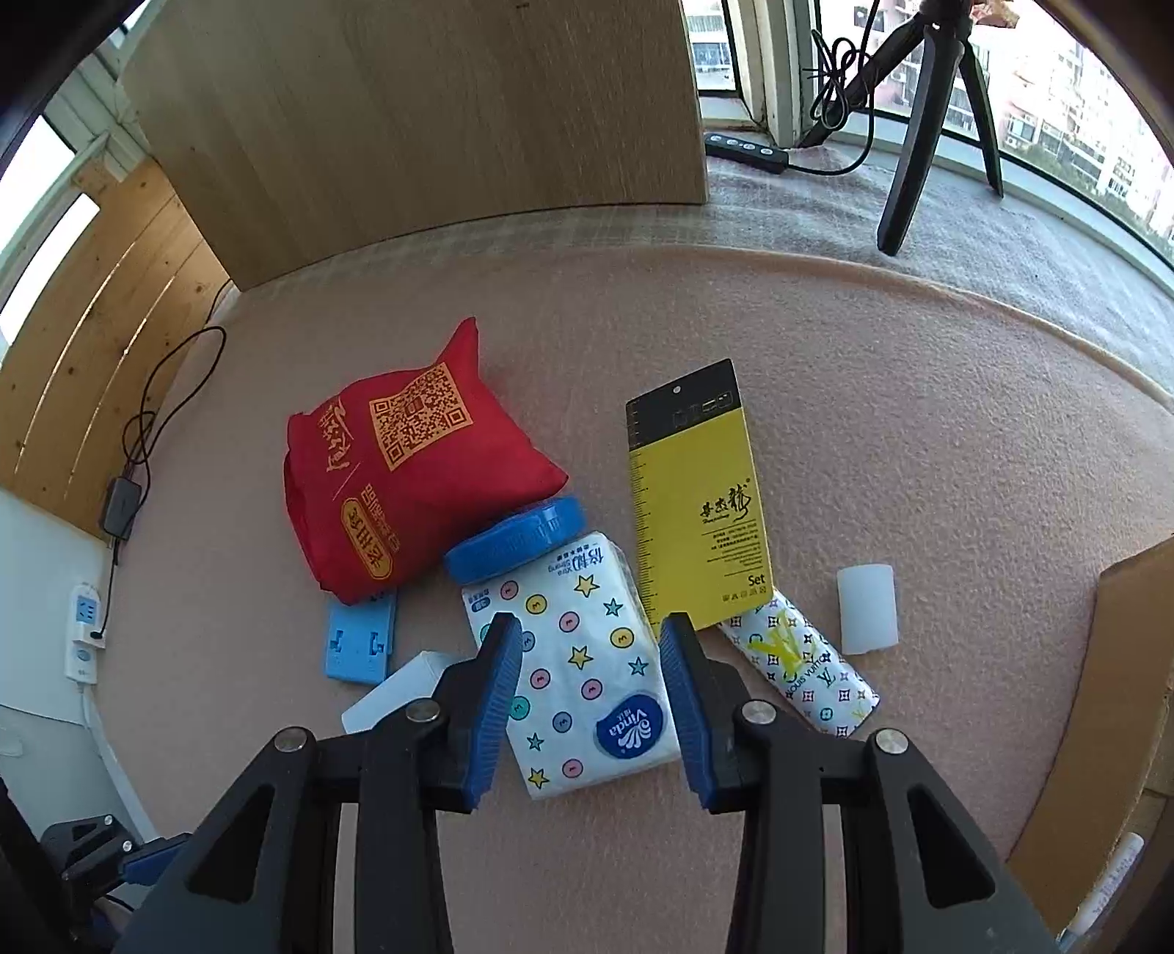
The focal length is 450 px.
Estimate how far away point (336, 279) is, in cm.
31.4
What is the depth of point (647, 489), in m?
0.168
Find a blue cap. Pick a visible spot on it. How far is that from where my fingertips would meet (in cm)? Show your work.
Where the fingertips would meet: at (593, 634), depth: about 12.9 cm
Blue cap: at (527, 534), depth: about 13.7 cm
Forward = object depth - fingertip depth = 13.7 - 12.9 = 0.8 cm
Right of the fingertips: about -2.0 cm
Down from the fingertips: about -2.9 cm
Straight-line distance = sqrt(forward^2 + right^2 + down^2) = sqrt(0.8^2 + (-2.0)^2 + (-2.9)^2) = 3.6 cm
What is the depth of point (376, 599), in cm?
18.2
